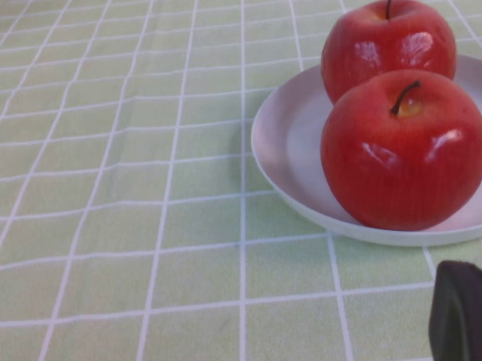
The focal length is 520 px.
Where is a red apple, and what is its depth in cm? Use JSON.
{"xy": [404, 142], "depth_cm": 23.2}
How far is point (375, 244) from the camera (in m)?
0.275
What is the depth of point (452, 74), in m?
0.304
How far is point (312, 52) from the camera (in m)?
0.434
